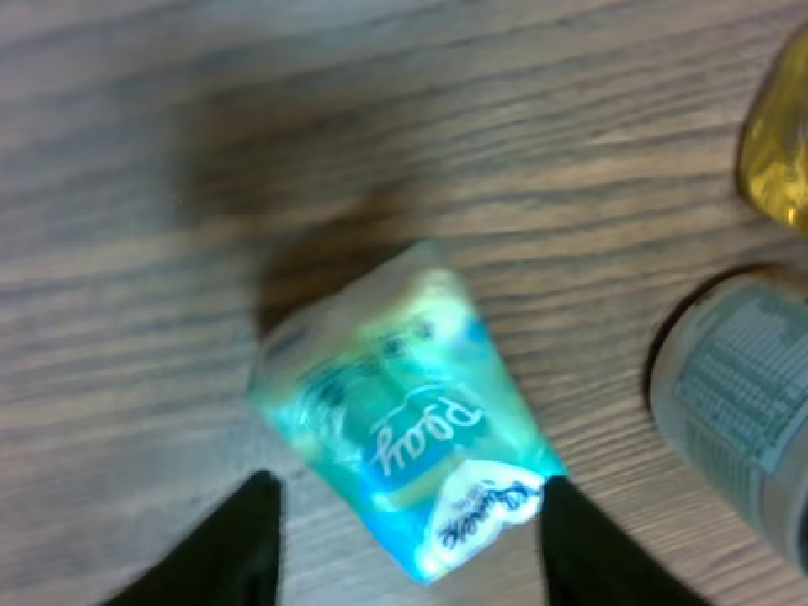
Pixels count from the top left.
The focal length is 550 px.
The teal packet seen at 384,388 lies roughly 2.5 centimetres from the fingertips.
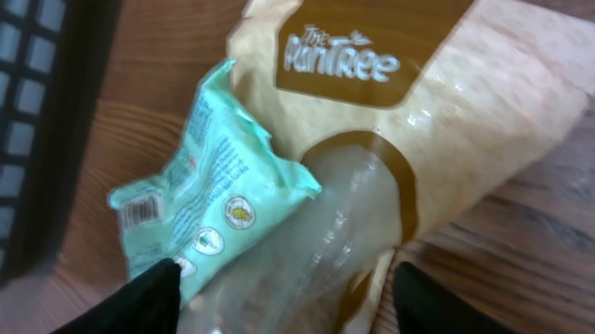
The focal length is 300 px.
The green packet seen at 199,211 lies roughly 5.3 centimetres from the fingertips.
